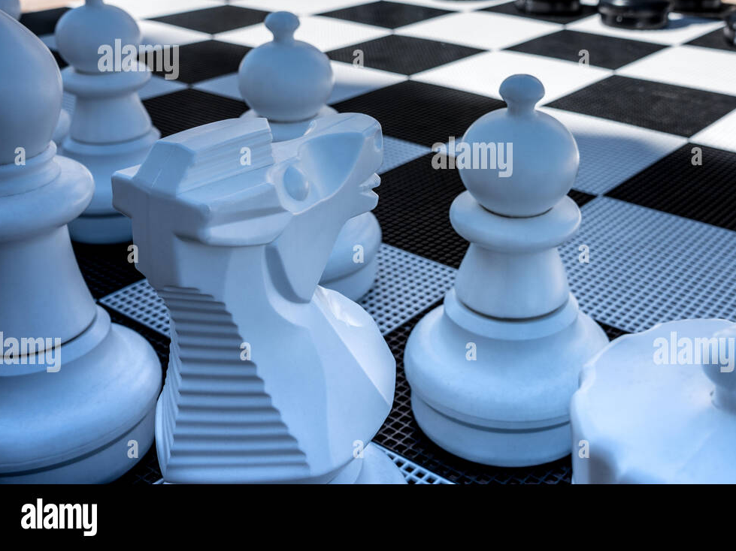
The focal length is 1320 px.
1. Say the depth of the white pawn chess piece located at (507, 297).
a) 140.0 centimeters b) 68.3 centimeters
a
